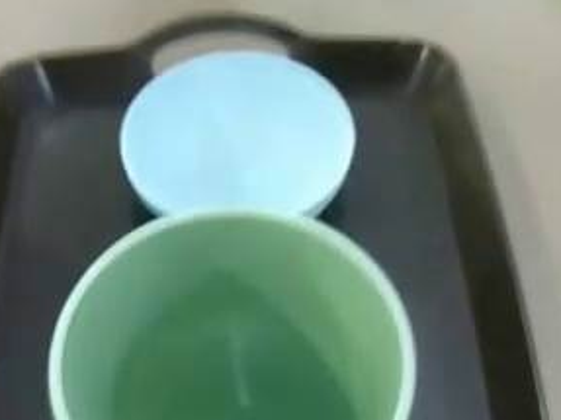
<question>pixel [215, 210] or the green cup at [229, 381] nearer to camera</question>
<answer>Pixel [215, 210].</answer>
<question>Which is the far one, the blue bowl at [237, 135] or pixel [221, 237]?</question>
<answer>I'd go with the blue bowl at [237, 135].</answer>
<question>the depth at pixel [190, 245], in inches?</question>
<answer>Its depth is about 7.6 inches.</answer>
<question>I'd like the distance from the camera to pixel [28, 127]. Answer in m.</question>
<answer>The depth is 0.420 meters.</answer>
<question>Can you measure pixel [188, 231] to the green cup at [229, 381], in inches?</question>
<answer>About 3.9 inches.</answer>
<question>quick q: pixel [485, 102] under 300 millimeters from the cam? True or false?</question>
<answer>False.</answer>
